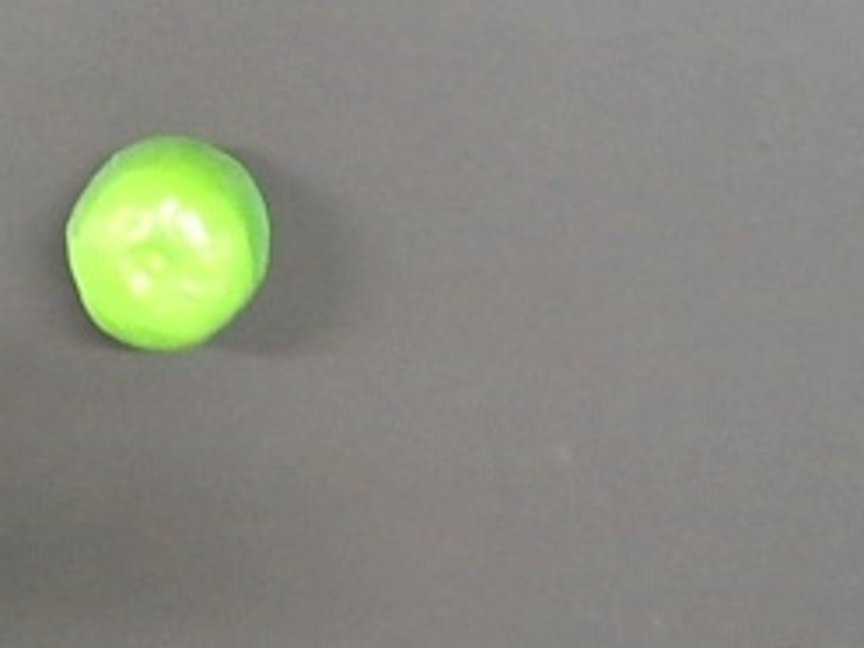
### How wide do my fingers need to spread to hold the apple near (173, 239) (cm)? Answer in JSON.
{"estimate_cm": 7.7}

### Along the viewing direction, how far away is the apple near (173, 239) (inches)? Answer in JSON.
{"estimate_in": 18.7}

